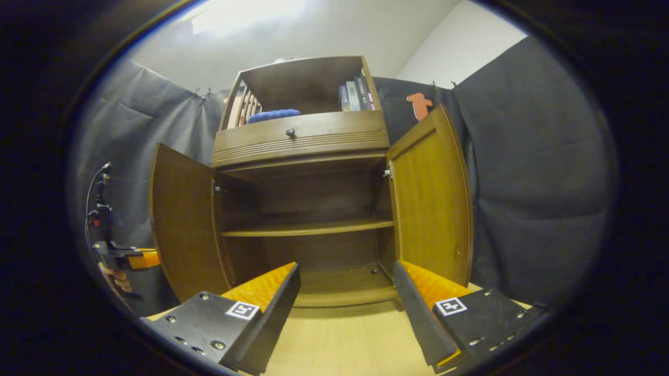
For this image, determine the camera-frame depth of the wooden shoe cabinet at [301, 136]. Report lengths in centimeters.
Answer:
Approximately 46.4 cm.
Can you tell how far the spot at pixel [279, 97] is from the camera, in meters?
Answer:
Approximately 0.836 m.
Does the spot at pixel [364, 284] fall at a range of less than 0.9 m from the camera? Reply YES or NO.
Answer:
YES.
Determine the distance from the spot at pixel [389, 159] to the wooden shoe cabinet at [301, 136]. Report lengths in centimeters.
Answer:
Approximately 24.8 cm.
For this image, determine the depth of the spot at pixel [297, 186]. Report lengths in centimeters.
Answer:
Approximately 78.3 cm.
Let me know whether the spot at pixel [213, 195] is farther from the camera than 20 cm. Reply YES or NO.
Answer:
YES.
